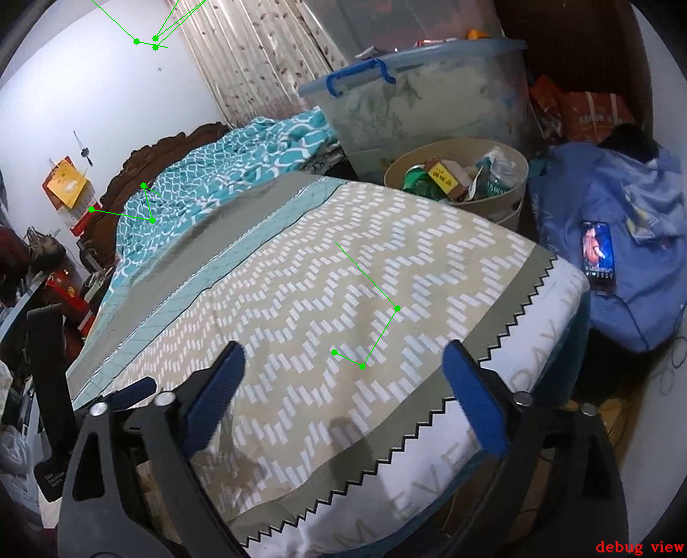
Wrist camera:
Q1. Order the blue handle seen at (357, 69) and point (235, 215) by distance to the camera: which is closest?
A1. The blue handle seen at (357, 69) is closer to the camera.

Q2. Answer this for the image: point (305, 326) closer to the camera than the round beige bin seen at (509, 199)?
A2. yes

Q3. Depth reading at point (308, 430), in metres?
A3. It's roughly 0.141 meters from the lens.

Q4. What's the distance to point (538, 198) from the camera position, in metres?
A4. 0.466 meters or so.

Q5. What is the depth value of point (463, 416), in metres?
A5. The depth is 0.114 meters.

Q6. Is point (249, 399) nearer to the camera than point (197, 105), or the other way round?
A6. Closer: point (249, 399)

